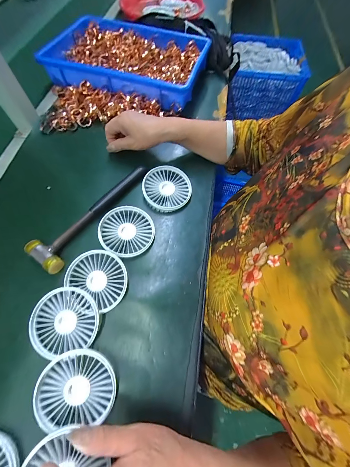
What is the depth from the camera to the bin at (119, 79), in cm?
51.9
